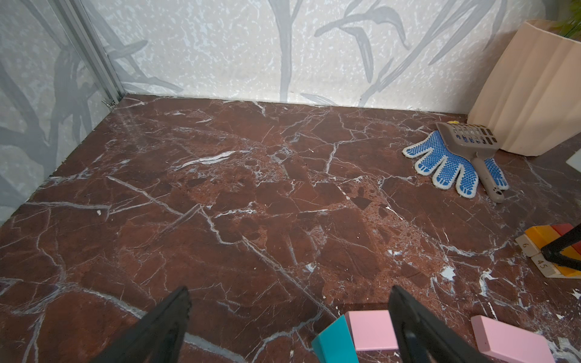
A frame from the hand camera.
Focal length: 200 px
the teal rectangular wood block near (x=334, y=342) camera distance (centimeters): 17.5
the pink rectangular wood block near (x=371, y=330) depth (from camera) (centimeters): 19.6
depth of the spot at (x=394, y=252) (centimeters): 26.4
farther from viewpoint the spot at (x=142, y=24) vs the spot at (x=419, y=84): spot at (x=419, y=84)
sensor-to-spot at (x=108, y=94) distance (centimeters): 45.9
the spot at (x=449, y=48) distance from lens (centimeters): 45.5
